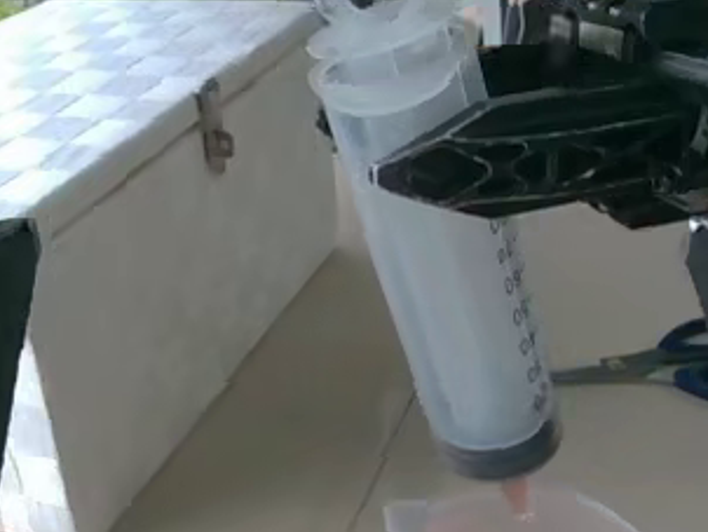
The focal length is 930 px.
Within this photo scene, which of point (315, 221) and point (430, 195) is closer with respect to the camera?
point (430, 195)

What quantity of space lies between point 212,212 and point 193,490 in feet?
0.447

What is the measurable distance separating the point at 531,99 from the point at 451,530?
17.1 cm

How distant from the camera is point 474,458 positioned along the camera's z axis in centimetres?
29.9

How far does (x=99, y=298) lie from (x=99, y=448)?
0.067 m

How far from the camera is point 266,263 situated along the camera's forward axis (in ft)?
1.750

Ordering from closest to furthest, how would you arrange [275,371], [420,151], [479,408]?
[420,151] → [479,408] → [275,371]

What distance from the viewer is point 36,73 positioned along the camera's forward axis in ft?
1.569

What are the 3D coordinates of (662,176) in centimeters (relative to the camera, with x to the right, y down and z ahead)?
(7.3, -2.1, 22.6)

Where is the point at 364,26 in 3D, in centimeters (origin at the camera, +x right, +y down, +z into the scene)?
(0.3, -5.8, 22.4)

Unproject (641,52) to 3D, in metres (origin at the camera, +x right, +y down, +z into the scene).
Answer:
(0.070, -0.052, 0.228)

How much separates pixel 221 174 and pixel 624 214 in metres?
0.271

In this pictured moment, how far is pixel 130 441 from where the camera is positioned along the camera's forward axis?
1.401ft

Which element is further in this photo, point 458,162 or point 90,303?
point 90,303

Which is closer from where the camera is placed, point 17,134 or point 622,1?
point 622,1

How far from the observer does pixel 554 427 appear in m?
0.305

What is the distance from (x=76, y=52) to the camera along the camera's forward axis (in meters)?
0.506

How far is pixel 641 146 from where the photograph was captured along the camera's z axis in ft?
0.712

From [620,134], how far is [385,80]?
5.4 cm

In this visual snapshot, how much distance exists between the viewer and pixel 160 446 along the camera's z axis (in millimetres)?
451

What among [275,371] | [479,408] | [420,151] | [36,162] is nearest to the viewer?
[420,151]

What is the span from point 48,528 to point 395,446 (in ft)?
0.540

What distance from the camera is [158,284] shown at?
0.432m
